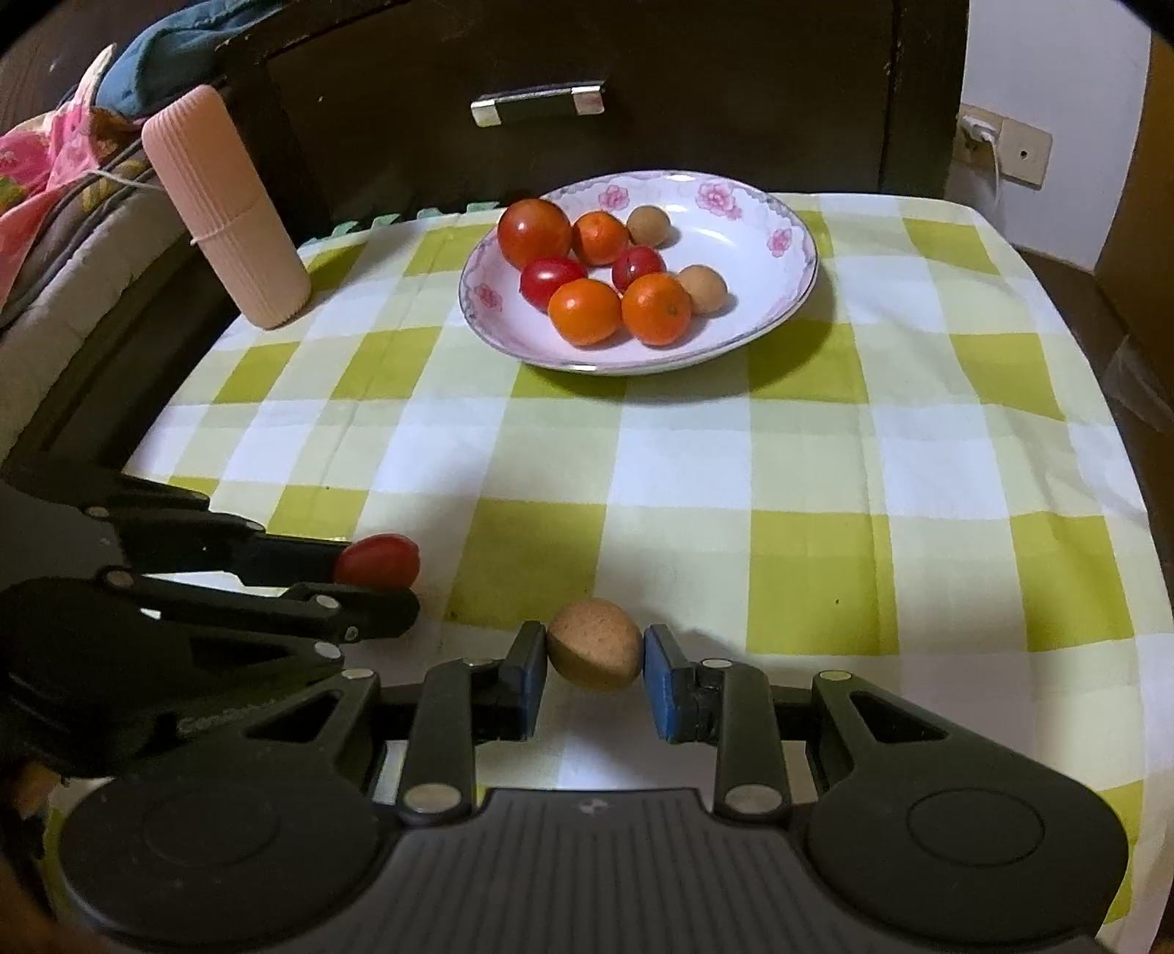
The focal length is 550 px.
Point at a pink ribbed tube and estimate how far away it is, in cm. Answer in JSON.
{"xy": [193, 147], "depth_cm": 19.7}
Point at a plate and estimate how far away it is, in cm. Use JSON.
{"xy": [735, 230], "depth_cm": 27.3}
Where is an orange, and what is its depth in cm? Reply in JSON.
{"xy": [585, 310], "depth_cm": 23.2}
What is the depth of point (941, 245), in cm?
25.5
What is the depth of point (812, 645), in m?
0.169
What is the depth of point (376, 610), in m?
0.160
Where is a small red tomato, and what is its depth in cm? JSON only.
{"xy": [642, 260], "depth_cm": 24.6}
